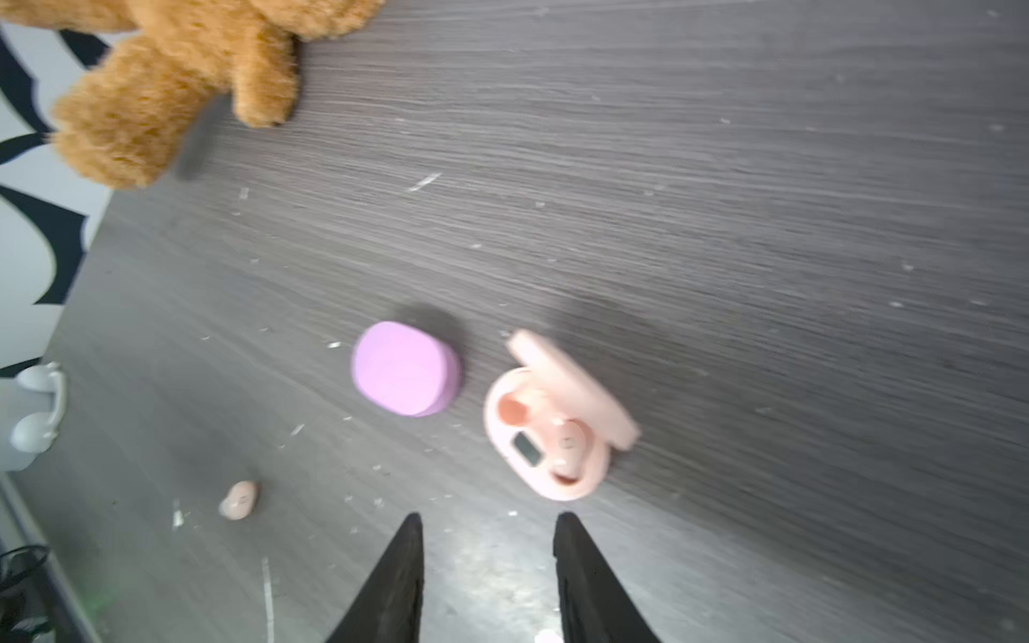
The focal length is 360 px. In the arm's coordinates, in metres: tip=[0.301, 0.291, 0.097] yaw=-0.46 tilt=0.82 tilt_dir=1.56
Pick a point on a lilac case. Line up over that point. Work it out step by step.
Lilac case: at (405, 365)
Where the gripper would land: (554, 489)
Gap right in the image ≈ -0.073 m
Gap up in the image ≈ 0.052 m
Image right, in the arm's axes = (cos(yaw), sin(yaw)) = (cos(-0.46), sin(-0.46)) = (0.896, -0.444)
Image up, in the arm's axes = (-sin(yaw), cos(yaw)) = (0.444, 0.896)
Move = gap right × image right + gap up × image up = -0.073 × (0.896, -0.444) + 0.052 × (0.444, 0.896) = (-0.042, 0.079) m
Goal = tip + move = (0.301, 0.291) + (-0.042, 0.079) = (0.259, 0.370) m
Distance to move = √((-0.042)² + 0.079²) = 0.089 m
Lined up already (within 0.02 m)? 0.089 ≥ 0.02, so no
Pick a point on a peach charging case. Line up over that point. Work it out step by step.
Peach charging case: at (523, 391)
Where the gripper would land: (554, 489)
Gap right in the image ≈ -0.012 m
Gap up in the image ≈ 0.039 m
Image right, in the arm's axes = (cos(yaw), sin(yaw)) = (cos(-0.46), sin(-0.46)) = (0.896, -0.444)
Image up, in the arm's axes = (-sin(yaw), cos(yaw)) = (0.444, 0.896)
Move = gap right × image right + gap up × image up = -0.012 × (0.896, -0.444) + 0.039 × (0.444, 0.896) = (0.007, 0.040) m
Goal = tip + move = (0.301, 0.291) + (0.007, 0.040) = (0.308, 0.331) m
Distance to move = √(0.007² + 0.040²) = 0.041 m
Lined up already (within 0.02 m)? 0.041 ≥ 0.02, so no
